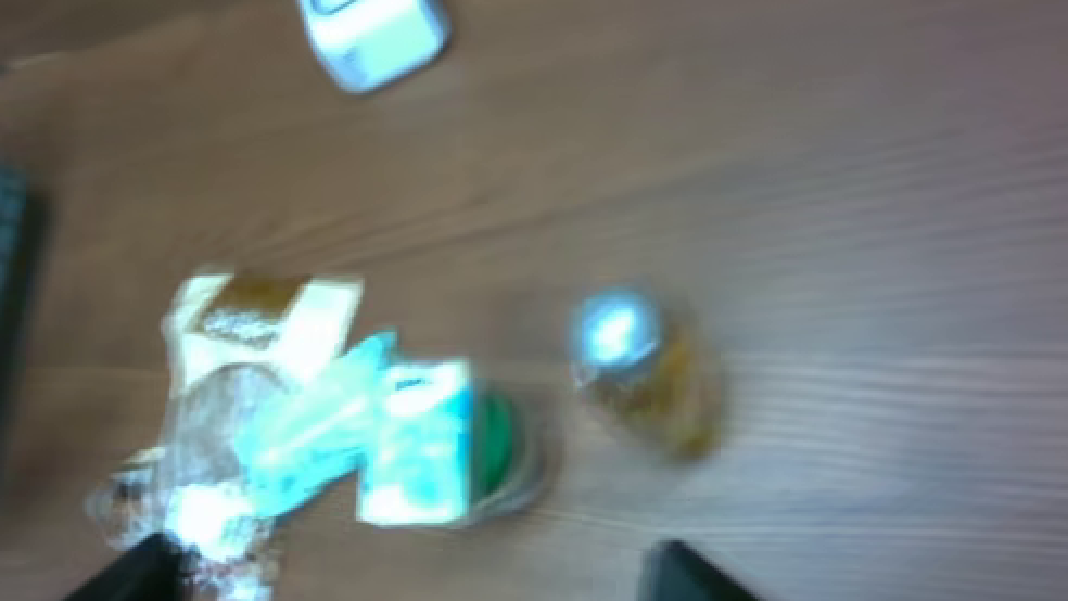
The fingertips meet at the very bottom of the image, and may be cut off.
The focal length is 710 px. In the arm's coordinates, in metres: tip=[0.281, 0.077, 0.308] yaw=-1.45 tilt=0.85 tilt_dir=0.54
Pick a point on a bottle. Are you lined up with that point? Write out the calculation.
Bottle: pixel (643, 363)
Where the gripper would land if lowered vertically: (693, 560)
Offset right in the image ≈ 0.004 m
Offset up in the image ≈ 0.072 m
Image right, in the arm's axes = (cos(yaw), sin(yaw)) = (cos(-1.45), sin(-1.45)) = (0.121, -0.993)
Image up, in the arm's axes = (-sin(yaw), cos(yaw)) = (0.993, 0.121)
Move = offset right × image right + offset up × image up = 0.004 × (0.121, -0.993) + 0.072 × (0.993, 0.121) = (0.072, 0.005) m
Target = tip + move = (0.281, 0.077) + (0.072, 0.005) = (0.353, 0.082) m
Distance to move = √(0.072² + 0.005²) = 0.072 m
Lined up (within 0.02 m)? 0.072 ≥ 0.02, so no
